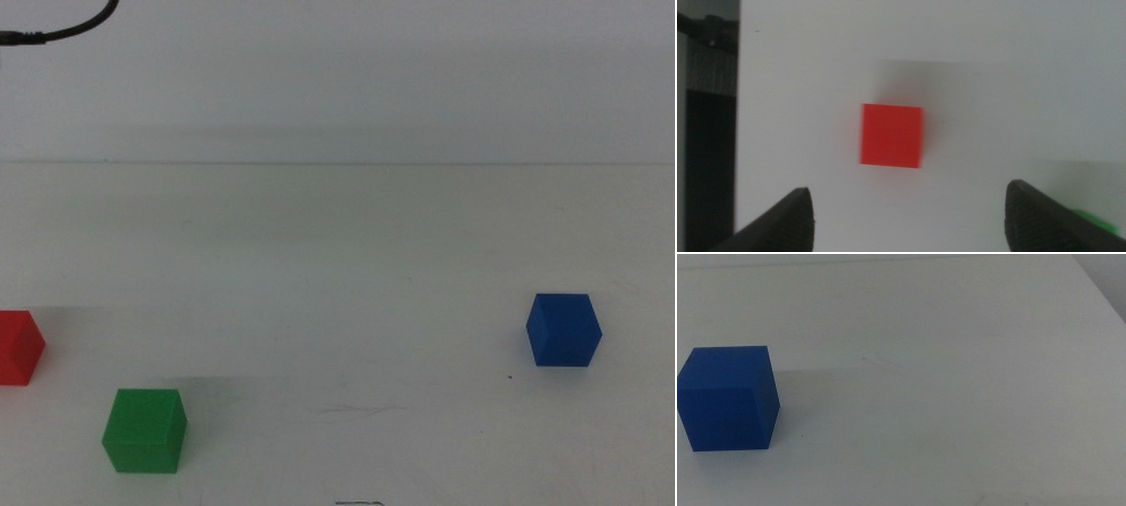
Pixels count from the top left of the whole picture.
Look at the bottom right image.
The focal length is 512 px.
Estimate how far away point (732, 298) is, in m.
0.534
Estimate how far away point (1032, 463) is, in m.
0.327
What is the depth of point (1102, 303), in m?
0.497
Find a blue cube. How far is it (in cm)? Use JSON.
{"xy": [727, 397], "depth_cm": 31.9}
